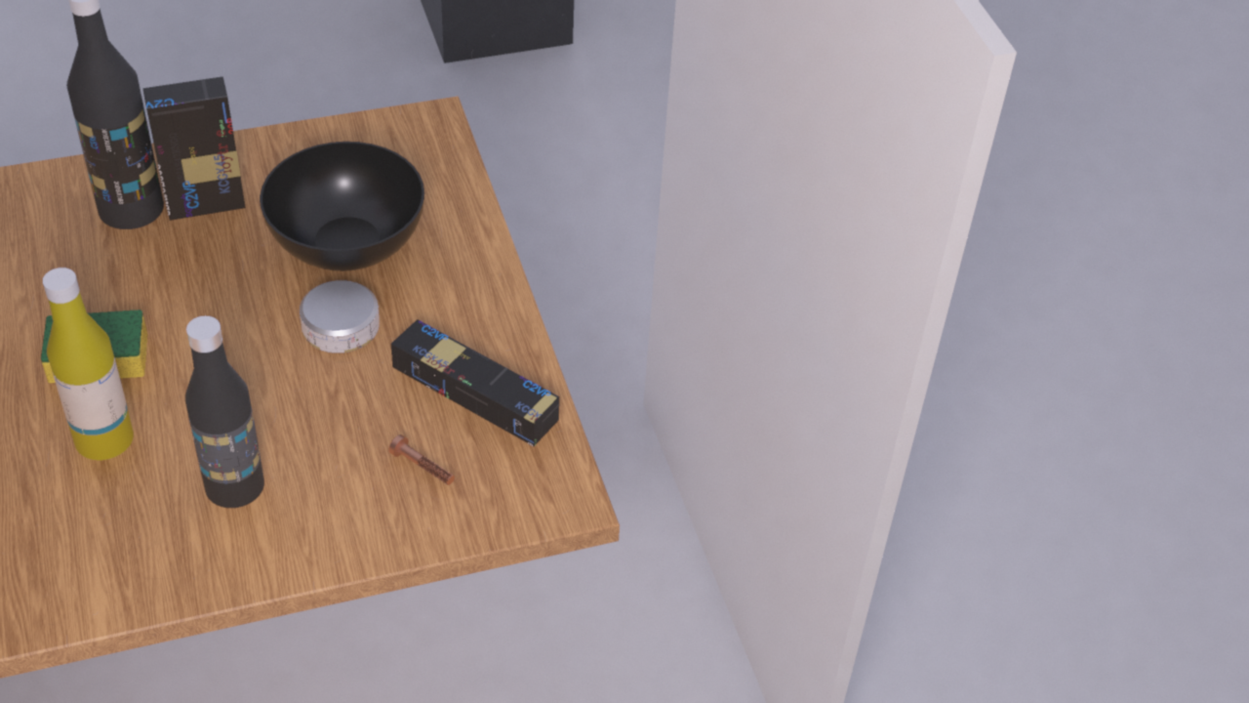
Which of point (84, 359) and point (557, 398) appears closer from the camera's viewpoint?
point (84, 359)

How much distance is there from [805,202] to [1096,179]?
150.2 centimetres

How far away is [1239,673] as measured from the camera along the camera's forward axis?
7.998 ft

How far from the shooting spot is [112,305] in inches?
73.81

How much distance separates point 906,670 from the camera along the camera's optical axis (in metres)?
2.416

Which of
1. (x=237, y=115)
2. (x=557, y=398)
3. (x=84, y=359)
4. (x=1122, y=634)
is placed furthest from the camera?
(x=237, y=115)

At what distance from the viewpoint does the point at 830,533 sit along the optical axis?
1.970 metres

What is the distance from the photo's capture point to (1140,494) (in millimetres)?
2655

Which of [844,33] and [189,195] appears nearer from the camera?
[844,33]

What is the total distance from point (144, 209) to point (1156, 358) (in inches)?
68.02

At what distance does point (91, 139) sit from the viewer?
1861 mm

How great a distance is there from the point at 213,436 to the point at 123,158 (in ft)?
1.432

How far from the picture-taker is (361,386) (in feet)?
5.938

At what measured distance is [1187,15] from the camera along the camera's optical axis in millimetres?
3543

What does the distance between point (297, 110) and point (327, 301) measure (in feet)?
4.739

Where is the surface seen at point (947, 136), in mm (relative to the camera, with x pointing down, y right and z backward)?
(-188, 283, -1474)

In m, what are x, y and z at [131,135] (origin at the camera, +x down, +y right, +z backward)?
(-0.240, -0.547, -1.869)
